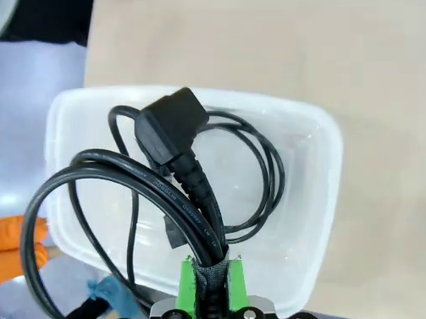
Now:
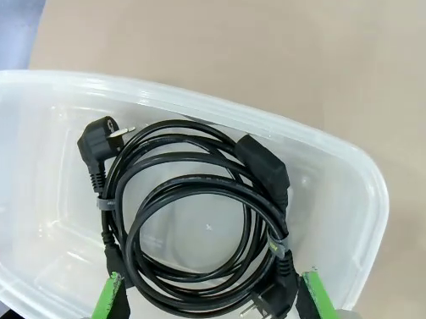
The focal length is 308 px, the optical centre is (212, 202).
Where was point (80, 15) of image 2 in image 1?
[118, 43]
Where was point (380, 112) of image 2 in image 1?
[353, 84]
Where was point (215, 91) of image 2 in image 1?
[228, 88]
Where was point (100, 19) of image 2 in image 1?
[135, 45]
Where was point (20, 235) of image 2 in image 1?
[91, 214]
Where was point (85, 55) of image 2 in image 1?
[128, 73]
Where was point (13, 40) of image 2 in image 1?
[46, 65]
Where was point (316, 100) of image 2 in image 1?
[302, 83]
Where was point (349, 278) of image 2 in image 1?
[326, 196]
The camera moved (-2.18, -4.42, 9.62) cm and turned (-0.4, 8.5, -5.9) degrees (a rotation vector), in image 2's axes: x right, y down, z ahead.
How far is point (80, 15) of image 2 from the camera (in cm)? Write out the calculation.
Same point in image 1: (118, 43)
Lens distortion: too large to triangulate
Estimated depth: about 27.6 cm
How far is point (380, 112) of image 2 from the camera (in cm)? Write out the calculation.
Same point in image 1: (353, 84)
Lens distortion: too large to triangulate
Estimated depth: about 24.1 cm
